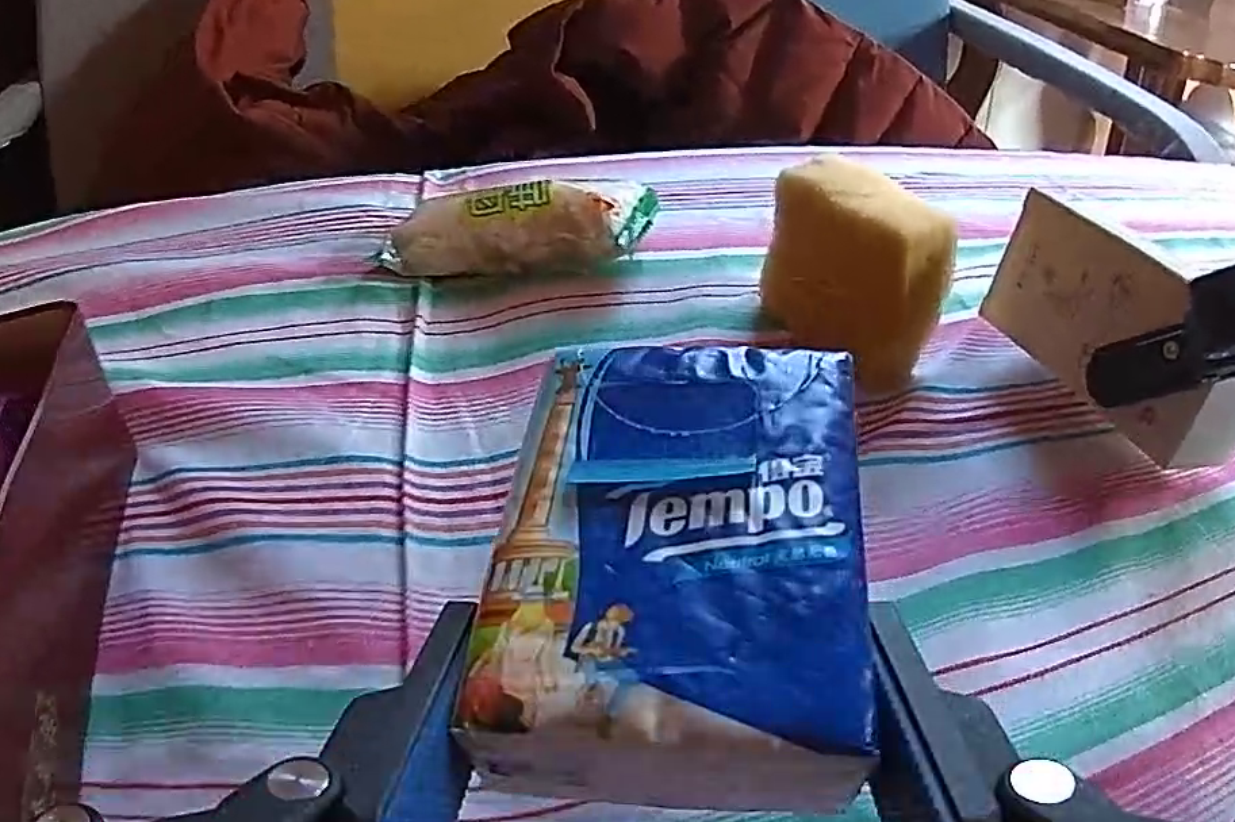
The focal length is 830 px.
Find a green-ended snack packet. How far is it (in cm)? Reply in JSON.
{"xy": [517, 233], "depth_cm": 30.4}
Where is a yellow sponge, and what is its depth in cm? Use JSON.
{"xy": [855, 267], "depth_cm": 26.2}
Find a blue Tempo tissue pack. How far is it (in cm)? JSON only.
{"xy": [686, 564], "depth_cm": 10.4}
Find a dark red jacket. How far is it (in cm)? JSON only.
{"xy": [686, 64], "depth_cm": 56.9}
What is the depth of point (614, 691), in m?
0.092
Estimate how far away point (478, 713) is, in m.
0.092
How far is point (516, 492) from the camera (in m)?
0.116
